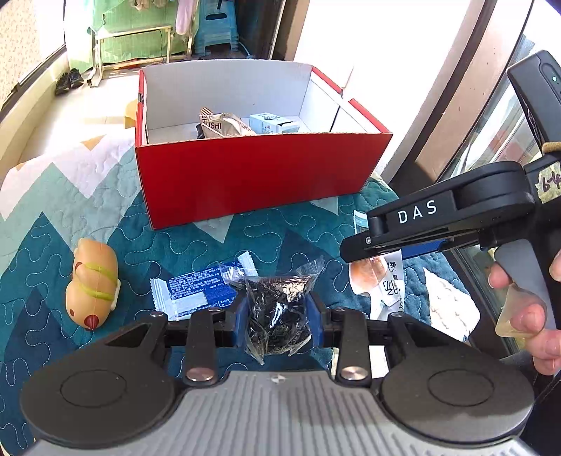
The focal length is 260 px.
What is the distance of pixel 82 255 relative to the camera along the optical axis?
0.171 m

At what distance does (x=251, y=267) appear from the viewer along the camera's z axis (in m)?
0.236

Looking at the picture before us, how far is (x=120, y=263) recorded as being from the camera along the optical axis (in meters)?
0.224

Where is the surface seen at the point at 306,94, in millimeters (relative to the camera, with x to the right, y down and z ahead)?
(53, -236, 398)

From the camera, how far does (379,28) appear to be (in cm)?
57.4

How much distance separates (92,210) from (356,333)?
296 millimetres

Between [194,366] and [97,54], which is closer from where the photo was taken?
[194,366]

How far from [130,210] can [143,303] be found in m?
0.112

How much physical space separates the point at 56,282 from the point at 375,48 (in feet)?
3.011

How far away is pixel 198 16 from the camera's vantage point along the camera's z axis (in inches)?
49.92

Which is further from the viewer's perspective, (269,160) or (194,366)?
(269,160)

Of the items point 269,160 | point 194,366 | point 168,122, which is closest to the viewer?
point 194,366

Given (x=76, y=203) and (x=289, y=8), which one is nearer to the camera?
(x=76, y=203)

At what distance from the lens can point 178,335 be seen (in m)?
0.090

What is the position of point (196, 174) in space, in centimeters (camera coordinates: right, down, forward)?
(-6.7, -5.1, 21.5)

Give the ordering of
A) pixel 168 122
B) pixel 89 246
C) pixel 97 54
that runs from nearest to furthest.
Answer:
pixel 89 246 < pixel 168 122 < pixel 97 54

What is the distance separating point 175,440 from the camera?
38 mm

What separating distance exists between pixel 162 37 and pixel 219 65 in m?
1.582

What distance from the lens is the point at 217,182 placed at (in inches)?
9.18

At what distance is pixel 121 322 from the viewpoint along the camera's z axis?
0.192 metres

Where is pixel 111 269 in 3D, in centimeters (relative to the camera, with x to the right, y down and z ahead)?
(-13.4, 2.9, 18.6)

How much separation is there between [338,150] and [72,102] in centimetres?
157.6

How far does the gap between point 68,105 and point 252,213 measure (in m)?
1.499
